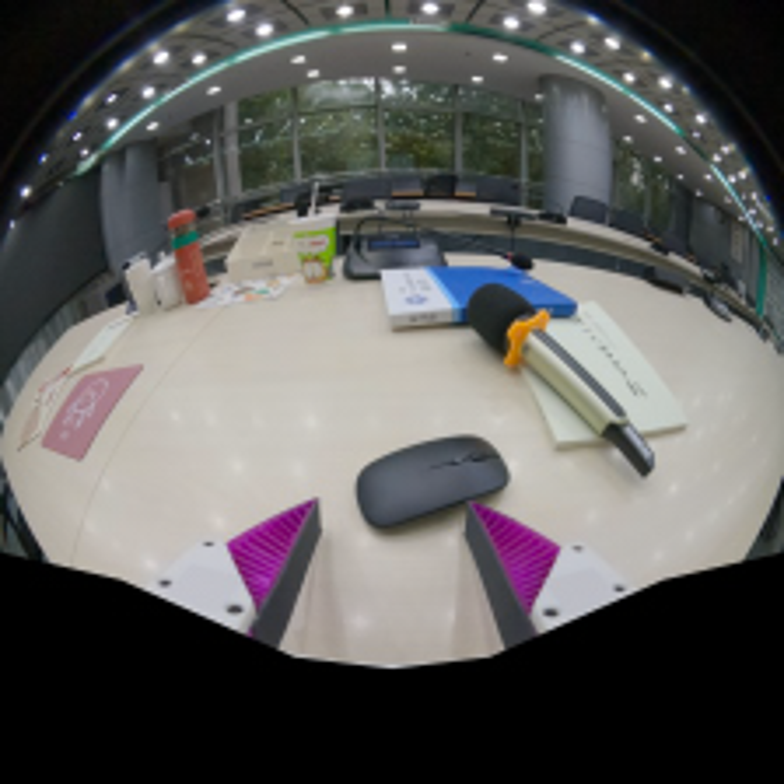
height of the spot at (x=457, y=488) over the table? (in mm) 20 mm.
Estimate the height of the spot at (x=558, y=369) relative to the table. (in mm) 40 mm.
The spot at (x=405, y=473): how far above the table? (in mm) 21 mm.
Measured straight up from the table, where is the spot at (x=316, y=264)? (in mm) 43 mm.
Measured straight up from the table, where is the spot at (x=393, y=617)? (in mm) 0 mm.
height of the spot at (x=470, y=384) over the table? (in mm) 0 mm.
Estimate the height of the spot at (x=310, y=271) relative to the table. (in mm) 32 mm.
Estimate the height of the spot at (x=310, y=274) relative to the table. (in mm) 26 mm.
